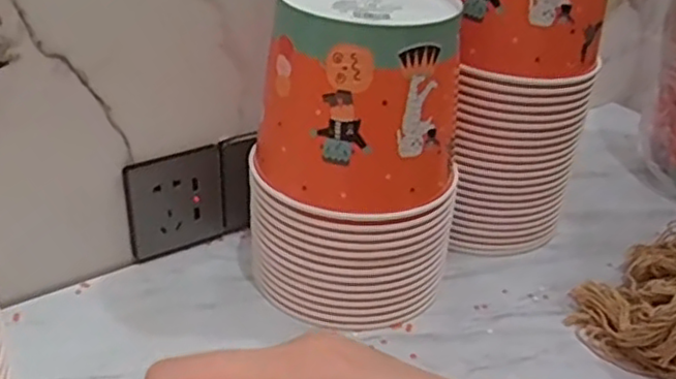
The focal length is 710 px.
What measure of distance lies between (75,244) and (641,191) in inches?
22.91

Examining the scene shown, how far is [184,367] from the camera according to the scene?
202mm

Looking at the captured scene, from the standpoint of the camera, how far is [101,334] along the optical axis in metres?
0.53

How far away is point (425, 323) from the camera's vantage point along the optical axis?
1.832ft

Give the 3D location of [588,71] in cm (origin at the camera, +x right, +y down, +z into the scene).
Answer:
(20.5, -9.6, 58.3)

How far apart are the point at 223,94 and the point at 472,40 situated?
8.19 inches

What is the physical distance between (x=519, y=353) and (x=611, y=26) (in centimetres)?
60.3

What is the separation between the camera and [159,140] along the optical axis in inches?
22.50

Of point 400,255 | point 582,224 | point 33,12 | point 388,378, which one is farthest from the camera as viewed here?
point 582,224

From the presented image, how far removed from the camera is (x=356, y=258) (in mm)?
529

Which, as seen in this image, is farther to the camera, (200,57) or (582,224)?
(582,224)

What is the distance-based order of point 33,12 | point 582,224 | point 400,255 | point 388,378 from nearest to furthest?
point 388,378 → point 33,12 → point 400,255 → point 582,224

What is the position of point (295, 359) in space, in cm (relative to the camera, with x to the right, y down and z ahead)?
(-1.2, 5.0, 20.3)

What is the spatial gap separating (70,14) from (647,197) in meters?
0.60

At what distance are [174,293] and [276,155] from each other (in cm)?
15.7

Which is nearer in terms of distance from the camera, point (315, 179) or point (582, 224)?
point (315, 179)

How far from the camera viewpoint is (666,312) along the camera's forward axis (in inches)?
20.02

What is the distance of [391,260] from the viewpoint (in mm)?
531

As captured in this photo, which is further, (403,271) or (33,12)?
(403,271)

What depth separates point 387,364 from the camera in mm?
215

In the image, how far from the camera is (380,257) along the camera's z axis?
1.736ft

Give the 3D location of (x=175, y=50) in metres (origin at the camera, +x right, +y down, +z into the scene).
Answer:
(-0.127, -0.108, 0.552)

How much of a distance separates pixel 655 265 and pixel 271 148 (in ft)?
1.09
